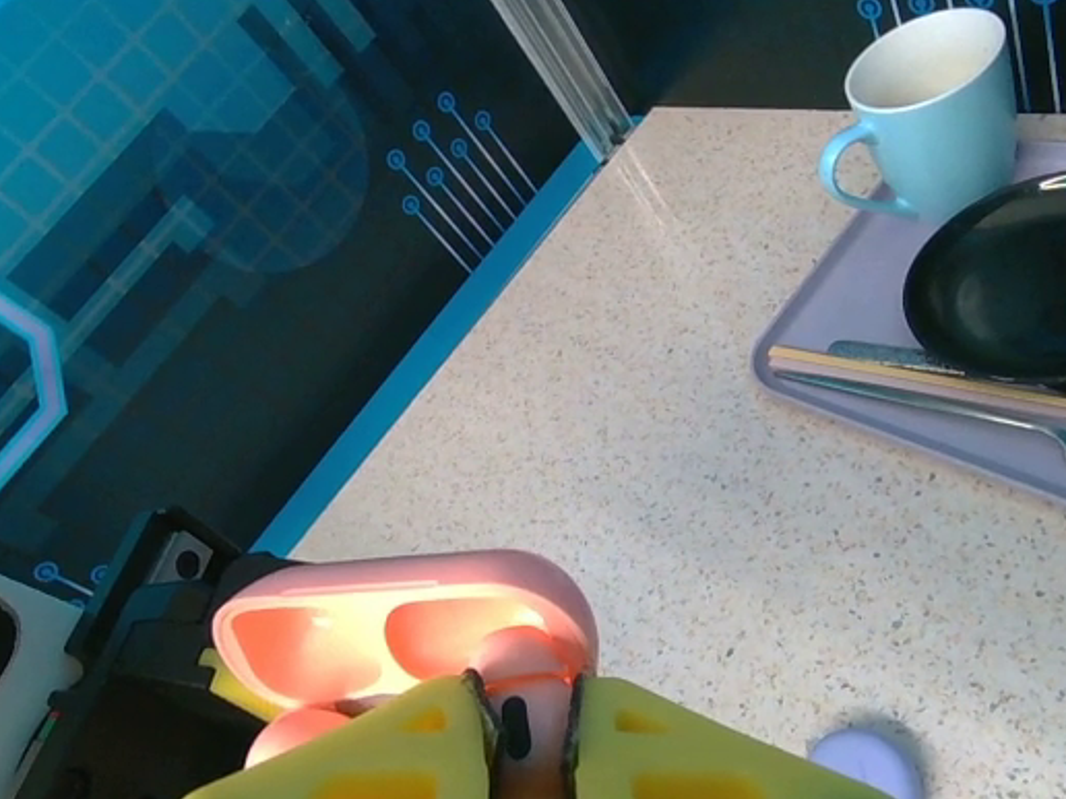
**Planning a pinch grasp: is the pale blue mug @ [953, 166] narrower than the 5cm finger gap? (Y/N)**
N

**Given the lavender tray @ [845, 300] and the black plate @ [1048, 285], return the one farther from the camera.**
The lavender tray is the more distant one.

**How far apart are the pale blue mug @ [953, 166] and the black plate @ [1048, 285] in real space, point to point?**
Roughly 8.8cm in a straight line.

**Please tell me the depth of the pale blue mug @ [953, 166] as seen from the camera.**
It's roughly 46.4cm from the lens.

